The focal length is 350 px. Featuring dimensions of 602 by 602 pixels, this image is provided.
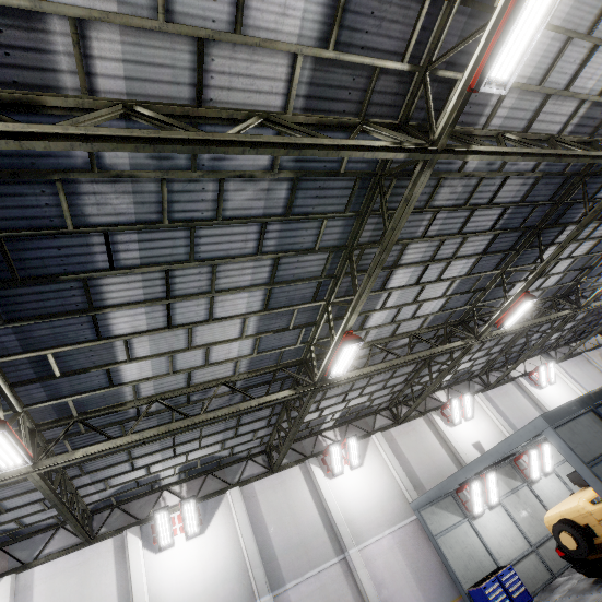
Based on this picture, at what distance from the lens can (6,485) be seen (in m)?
9.71

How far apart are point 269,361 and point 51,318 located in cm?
614

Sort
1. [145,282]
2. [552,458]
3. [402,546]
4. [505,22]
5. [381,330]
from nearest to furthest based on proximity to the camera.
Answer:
[505,22]
[145,282]
[381,330]
[402,546]
[552,458]

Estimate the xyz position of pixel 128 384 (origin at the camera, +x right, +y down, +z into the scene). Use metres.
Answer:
(-4.40, 2.10, 8.73)

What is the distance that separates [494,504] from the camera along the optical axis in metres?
15.7

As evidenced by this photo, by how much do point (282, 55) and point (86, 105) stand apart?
8.95 feet

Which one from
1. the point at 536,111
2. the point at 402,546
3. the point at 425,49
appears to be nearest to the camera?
the point at 425,49

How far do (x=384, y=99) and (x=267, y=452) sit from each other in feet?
51.0

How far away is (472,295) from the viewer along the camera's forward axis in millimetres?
13950

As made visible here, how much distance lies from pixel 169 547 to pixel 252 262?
12457 millimetres

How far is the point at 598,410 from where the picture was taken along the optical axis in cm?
1052

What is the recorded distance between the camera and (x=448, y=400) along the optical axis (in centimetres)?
2052

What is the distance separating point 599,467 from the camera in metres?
9.13

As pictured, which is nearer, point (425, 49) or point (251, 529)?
point (425, 49)

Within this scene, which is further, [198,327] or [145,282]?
[198,327]

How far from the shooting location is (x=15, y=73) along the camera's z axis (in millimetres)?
3838

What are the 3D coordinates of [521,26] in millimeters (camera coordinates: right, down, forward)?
(2823, -3528, 4560)

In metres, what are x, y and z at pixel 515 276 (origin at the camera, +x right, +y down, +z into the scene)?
(8.57, -0.98, 14.45)

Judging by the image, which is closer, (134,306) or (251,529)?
(134,306)

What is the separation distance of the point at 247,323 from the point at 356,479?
474 inches

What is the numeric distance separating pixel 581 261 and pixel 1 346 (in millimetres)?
21104

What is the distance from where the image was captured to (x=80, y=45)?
3.91 metres

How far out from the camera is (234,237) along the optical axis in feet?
22.7
